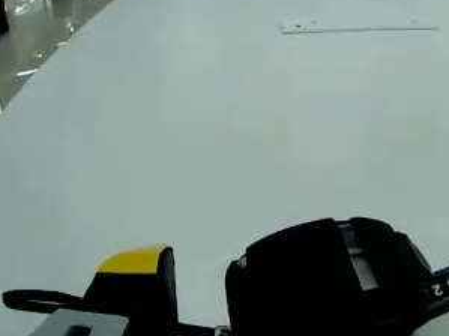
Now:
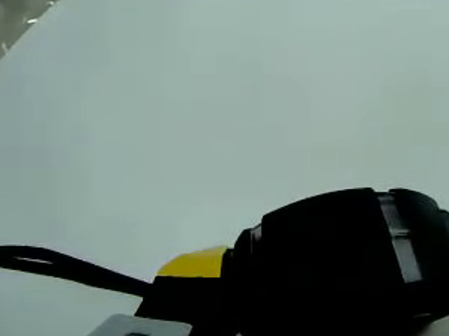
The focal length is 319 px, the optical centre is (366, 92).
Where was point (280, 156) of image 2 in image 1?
[270, 197]
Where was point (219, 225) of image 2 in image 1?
[220, 263]
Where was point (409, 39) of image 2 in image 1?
[385, 76]
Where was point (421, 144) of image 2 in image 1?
[401, 175]
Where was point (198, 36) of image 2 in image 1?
[186, 90]
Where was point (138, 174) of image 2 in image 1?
[142, 222]
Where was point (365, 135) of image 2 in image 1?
[348, 172]
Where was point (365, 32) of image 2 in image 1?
[343, 73]
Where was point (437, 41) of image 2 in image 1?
[413, 74]
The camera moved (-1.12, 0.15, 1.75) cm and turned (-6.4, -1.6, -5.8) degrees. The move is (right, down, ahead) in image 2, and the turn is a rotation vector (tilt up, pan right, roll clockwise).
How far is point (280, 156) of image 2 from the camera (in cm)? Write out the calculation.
Match in image 1: (270, 197)
Lens distortion: too large to triangulate
Estimated depth ≈ 19.9 cm
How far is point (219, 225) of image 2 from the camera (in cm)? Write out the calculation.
Match in image 1: (220, 263)
Lens distortion: too large to triangulate
Estimated depth ≈ 15.2 cm
